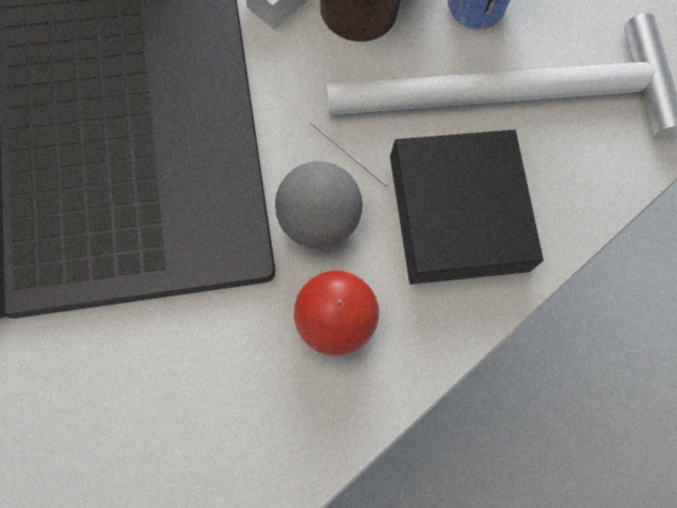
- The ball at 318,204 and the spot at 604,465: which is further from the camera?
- The spot at 604,465 is deeper.
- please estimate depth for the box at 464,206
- Close to 0.54 m.
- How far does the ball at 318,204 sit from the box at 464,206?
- It comes to 0.12 m.
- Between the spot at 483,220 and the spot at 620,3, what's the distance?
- They're about 0.28 m apart.
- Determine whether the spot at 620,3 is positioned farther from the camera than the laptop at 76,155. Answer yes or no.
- yes
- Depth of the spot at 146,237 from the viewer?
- I'd say 0.54 m.
